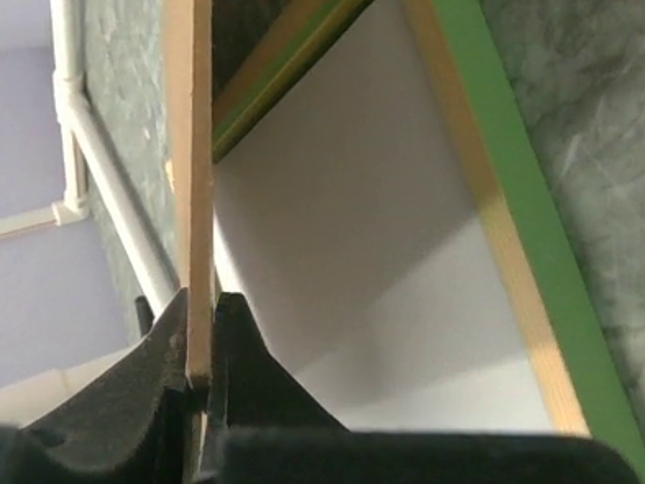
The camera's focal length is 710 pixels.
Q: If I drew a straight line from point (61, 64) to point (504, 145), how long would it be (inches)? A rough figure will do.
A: Roughly 25 inches.
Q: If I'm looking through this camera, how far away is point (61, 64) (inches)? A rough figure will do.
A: 30 inches from the camera.
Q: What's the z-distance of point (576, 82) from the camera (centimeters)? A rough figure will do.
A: It's about 23 centimeters away.
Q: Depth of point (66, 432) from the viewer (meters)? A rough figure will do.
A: It's roughly 0.07 meters from the lens.
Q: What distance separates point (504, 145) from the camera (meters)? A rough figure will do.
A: About 0.25 meters.
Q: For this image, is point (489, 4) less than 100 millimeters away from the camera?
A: No
